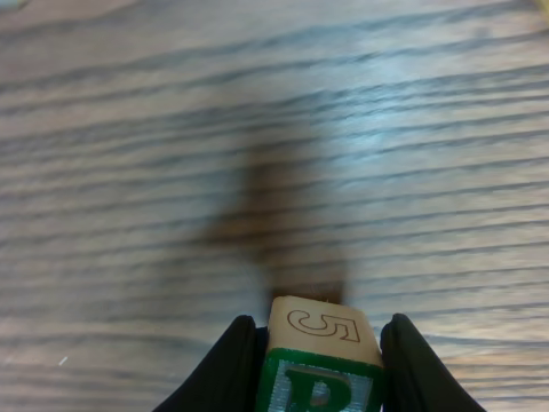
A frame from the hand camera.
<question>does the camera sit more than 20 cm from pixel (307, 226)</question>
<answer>No.</answer>
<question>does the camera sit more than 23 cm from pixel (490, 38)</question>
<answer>No.</answer>
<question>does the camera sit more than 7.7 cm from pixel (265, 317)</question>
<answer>Yes.</answer>
